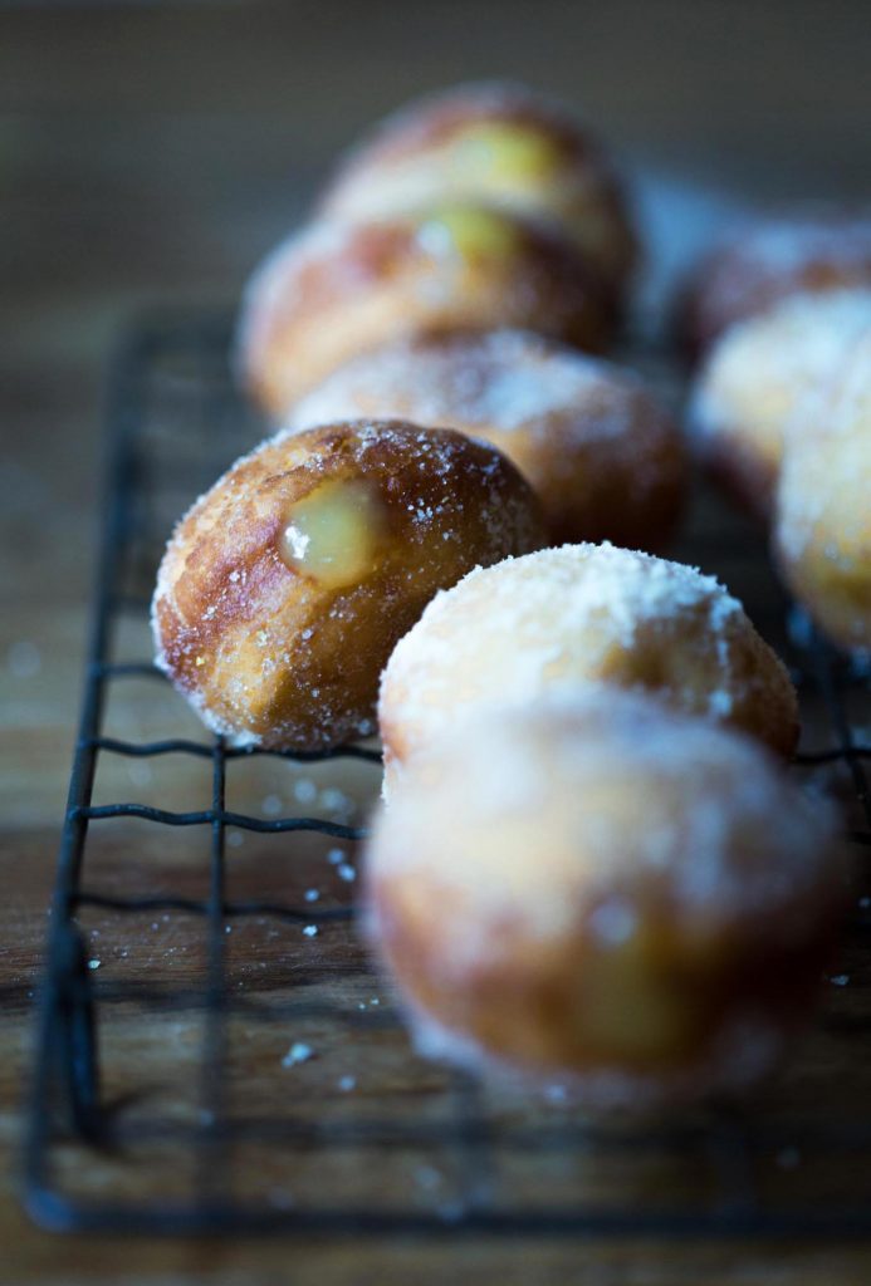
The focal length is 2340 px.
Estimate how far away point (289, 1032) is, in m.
0.379
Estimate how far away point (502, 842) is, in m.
0.318
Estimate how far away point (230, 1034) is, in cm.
37.9
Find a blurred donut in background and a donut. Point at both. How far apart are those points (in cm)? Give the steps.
Blurred donut in background: pixel (409, 291), depth ≈ 51.7 cm
Donut: pixel (603, 897), depth ≈ 31.2 cm
Offset in the image plane ≈ 11.5 cm
Depth offset = 51.7 − 31.2 = 20.5 cm
Straight-line distance = √(offset in the image plane² + depth offset²) = √(11.5² + 20.5²) = 23.5 cm
